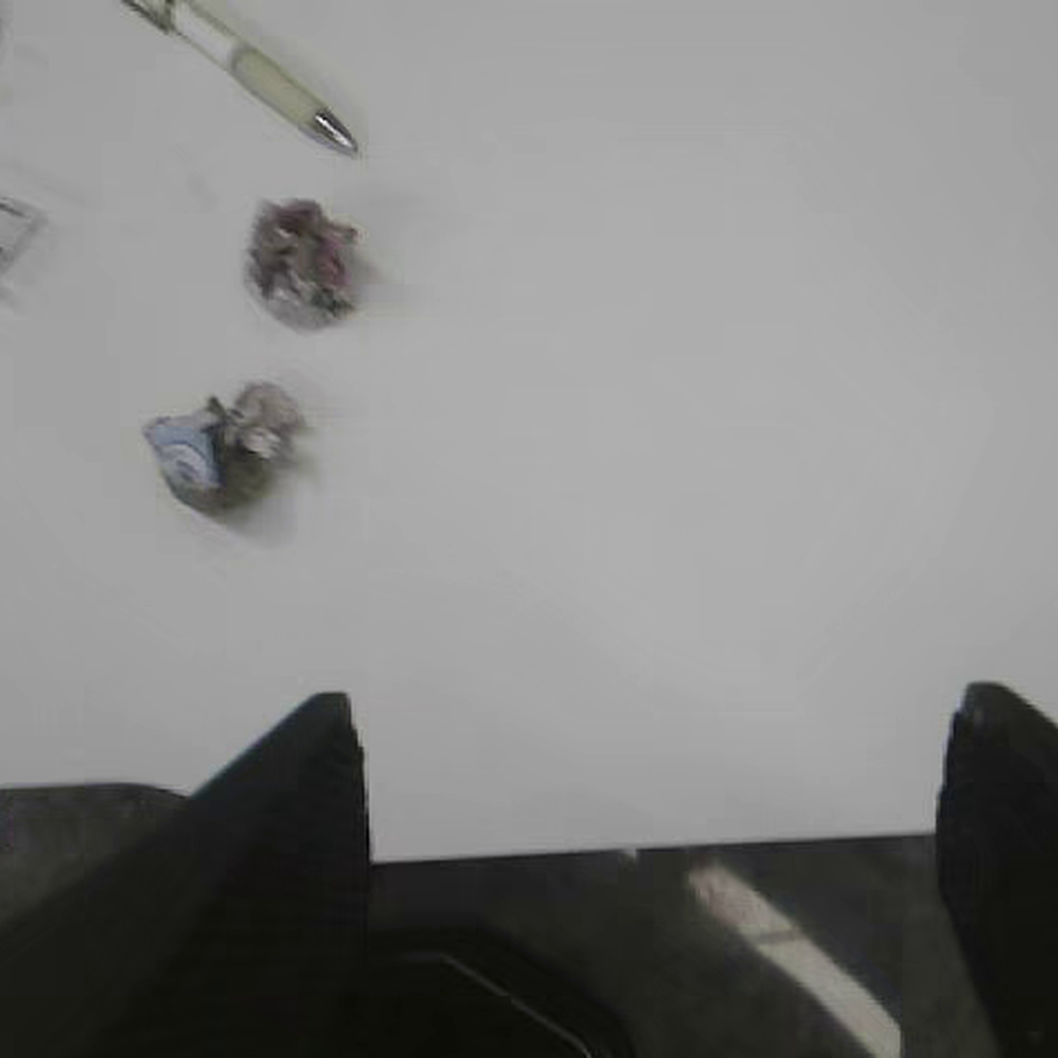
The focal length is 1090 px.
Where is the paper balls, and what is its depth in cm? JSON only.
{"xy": [301, 256], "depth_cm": 31.9}
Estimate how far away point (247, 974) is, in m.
0.088
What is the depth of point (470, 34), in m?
0.383
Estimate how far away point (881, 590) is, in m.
0.314
